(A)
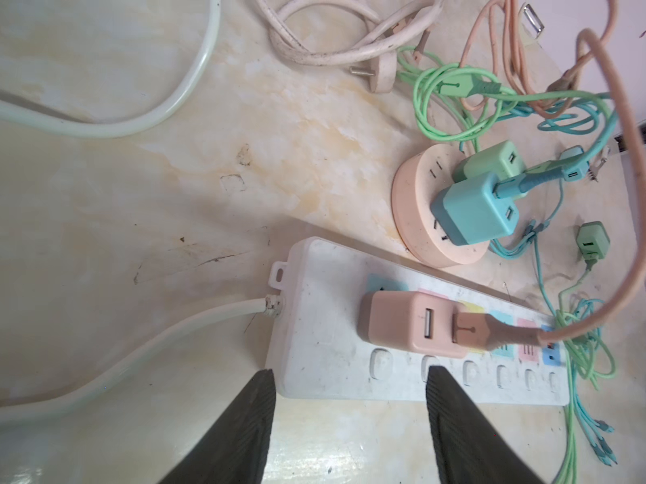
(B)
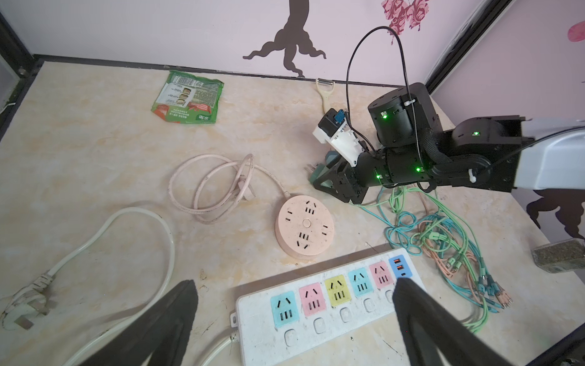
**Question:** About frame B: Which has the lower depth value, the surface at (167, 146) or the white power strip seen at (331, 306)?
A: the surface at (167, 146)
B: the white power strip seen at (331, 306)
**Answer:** B

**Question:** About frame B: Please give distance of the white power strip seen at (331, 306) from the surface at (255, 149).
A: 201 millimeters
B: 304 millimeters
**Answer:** B

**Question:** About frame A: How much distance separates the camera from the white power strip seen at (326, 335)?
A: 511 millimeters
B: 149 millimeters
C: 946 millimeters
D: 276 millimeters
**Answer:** B

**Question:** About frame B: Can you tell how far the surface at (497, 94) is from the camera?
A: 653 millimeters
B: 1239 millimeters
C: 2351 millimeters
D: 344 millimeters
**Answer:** A

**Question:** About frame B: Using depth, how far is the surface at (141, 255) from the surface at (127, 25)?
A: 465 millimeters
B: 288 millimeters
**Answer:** A

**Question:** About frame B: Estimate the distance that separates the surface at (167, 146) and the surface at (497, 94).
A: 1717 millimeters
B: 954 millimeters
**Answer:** B

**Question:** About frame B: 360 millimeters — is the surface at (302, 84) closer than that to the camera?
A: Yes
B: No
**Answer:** B

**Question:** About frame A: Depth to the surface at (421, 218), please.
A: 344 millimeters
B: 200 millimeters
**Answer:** B

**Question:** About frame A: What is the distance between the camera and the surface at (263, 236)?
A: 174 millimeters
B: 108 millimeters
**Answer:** A

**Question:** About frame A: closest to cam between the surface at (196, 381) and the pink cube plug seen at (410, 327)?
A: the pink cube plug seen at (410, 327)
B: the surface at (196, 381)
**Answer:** A

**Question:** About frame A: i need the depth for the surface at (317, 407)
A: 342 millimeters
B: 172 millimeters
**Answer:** B

